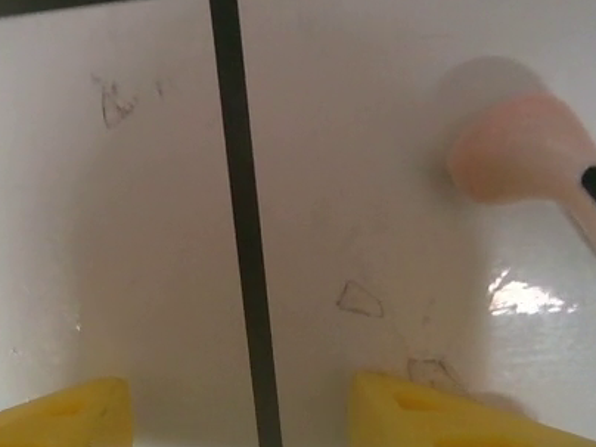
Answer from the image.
<question>Which border of the frame, right or left, lies nearest the peach-pink earbud at (528, 148)?</question>
<answer>Right.</answer>
<question>Measuring horizontal pixel position from the image's left edge, is the peach-pink earbud at (528, 148) farther from that edge than the white tile at (362, 81)?</question>
<answer>Yes.</answer>
